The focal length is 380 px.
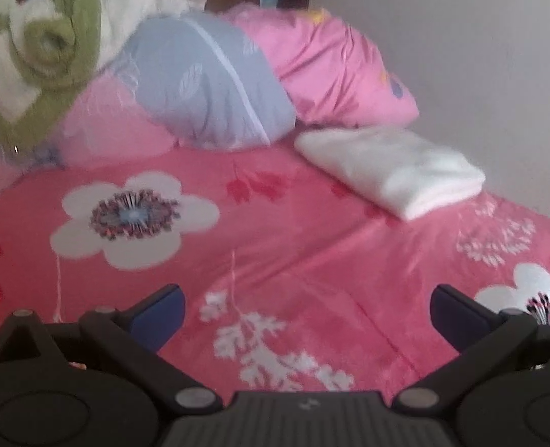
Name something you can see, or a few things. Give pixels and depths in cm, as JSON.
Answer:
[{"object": "pink flowered bed", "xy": [304, 248], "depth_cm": 48.0}, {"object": "towel", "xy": [393, 169], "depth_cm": 56.6}, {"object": "pink quilt", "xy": [330, 66], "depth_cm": 74.2}]

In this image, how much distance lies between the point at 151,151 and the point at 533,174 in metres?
1.298

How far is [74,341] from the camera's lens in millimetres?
86

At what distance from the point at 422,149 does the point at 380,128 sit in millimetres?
128

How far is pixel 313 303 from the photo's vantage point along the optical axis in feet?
1.276

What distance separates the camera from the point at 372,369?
31.2cm

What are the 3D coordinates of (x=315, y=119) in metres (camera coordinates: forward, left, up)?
(0.799, -0.088, 0.226)

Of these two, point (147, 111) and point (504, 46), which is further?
point (504, 46)

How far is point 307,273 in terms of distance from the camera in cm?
43.2

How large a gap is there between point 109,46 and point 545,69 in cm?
132.3

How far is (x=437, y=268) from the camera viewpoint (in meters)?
0.438

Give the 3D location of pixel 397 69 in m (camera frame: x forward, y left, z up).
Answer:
(1.560, -0.554, 0.700)

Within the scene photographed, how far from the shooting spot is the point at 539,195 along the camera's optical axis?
3.840 feet

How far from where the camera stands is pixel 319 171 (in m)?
0.690

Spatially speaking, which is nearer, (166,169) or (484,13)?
(166,169)

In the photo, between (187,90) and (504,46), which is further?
(504,46)

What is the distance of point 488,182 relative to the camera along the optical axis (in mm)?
1348

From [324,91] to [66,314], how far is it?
2.082 feet
